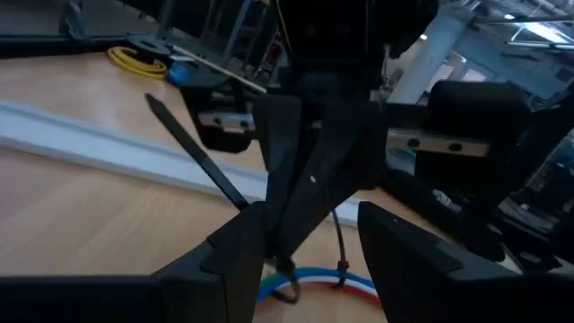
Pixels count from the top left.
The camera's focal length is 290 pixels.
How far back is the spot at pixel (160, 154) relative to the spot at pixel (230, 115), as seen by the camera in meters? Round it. 0.08 m
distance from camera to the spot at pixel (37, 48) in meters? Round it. 0.34 m
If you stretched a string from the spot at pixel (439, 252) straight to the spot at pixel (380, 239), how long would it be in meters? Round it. 0.02 m
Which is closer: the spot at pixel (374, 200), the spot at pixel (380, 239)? The spot at pixel (380, 239)
